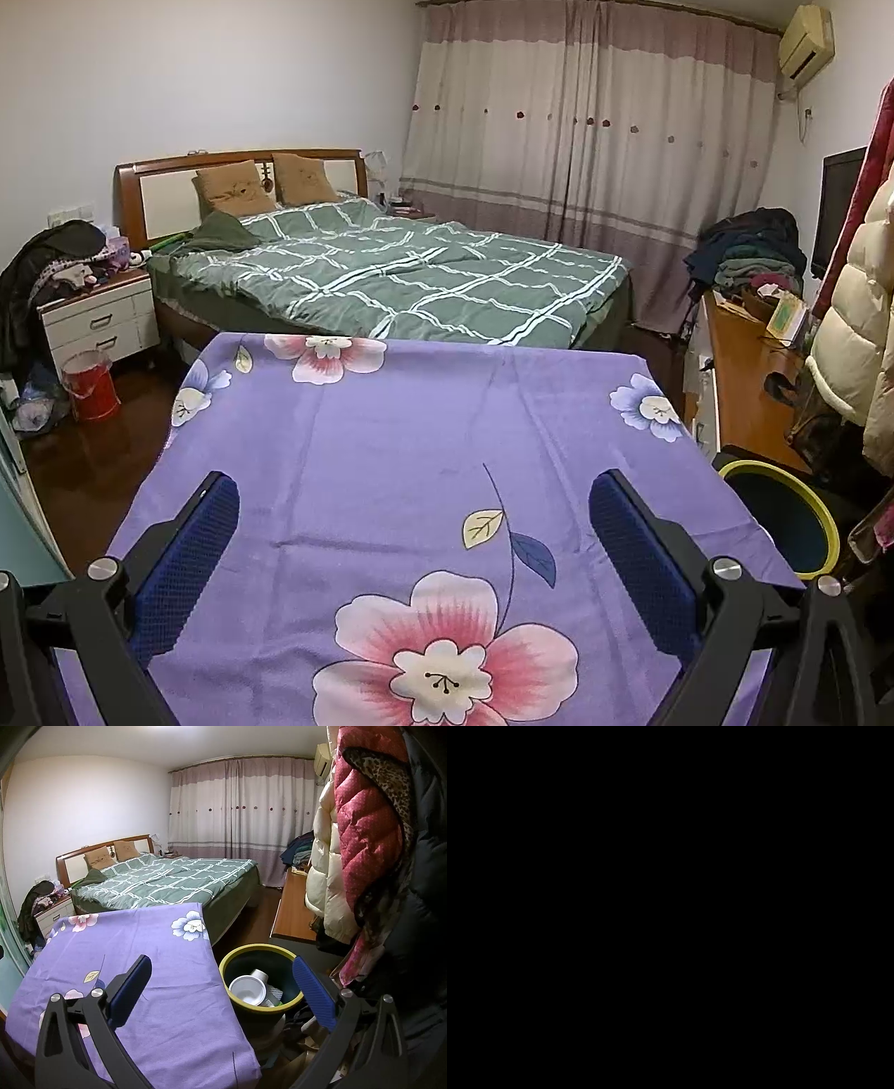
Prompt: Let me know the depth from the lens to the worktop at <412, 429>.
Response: ~1.5 feet.

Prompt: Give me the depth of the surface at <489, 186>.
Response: ~10.6 feet.

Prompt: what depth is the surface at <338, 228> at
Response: ~7.6 feet.

